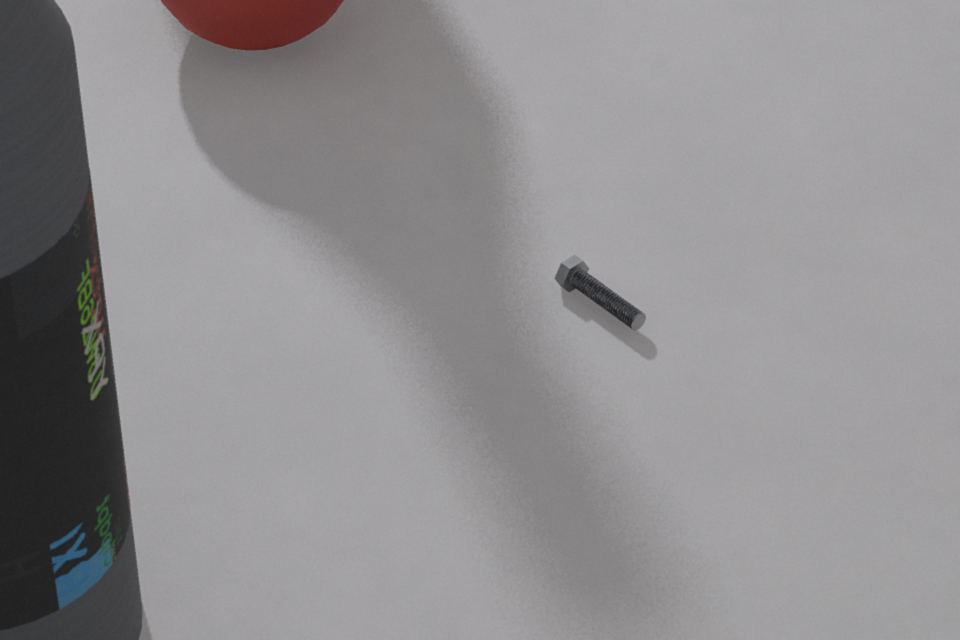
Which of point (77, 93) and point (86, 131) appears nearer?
point (77, 93)

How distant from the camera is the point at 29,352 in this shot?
2.102 ft

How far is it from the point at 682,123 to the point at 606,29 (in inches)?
2.12

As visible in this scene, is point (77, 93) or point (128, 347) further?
point (128, 347)

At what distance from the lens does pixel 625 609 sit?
2.463 ft

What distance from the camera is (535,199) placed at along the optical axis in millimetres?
873

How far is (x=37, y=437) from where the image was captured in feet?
2.159

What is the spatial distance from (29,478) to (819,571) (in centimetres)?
22.0

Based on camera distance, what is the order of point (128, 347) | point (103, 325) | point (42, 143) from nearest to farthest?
1. point (42, 143)
2. point (103, 325)
3. point (128, 347)

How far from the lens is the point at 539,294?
0.841 meters

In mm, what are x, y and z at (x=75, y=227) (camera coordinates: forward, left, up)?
(637, 90, 21)

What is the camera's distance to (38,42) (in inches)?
23.91

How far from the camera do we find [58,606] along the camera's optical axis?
2.286ft

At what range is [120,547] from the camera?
712 millimetres

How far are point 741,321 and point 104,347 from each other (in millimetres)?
229

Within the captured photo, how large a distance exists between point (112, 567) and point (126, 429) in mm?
95

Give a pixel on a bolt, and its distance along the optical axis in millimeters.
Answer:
[597, 292], 831 millimeters

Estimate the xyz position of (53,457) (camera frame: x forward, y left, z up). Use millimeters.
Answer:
(666, 100, -32)
